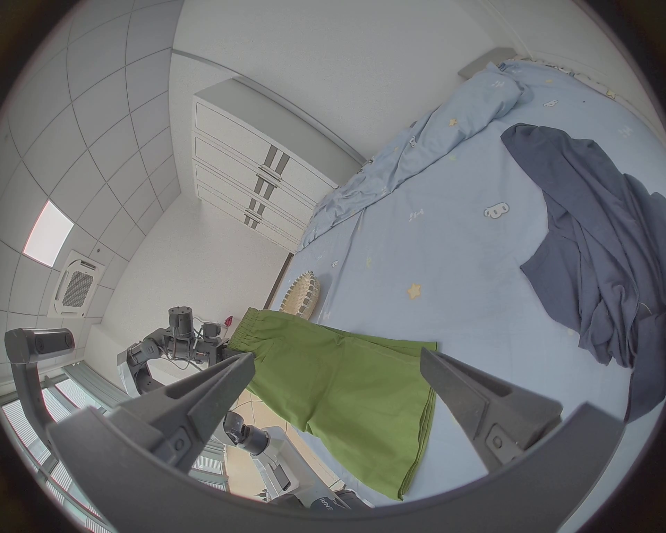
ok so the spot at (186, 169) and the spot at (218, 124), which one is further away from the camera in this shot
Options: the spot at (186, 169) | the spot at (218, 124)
the spot at (186, 169)
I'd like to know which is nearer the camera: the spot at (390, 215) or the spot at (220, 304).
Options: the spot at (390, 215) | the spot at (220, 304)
the spot at (390, 215)
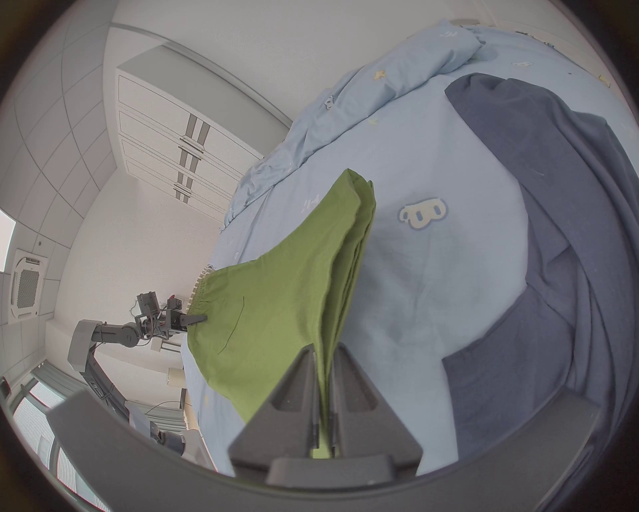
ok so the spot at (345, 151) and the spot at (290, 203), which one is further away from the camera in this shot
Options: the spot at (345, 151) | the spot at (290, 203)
the spot at (290, 203)
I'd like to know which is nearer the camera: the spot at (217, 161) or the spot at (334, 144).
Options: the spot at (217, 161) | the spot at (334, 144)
the spot at (334, 144)
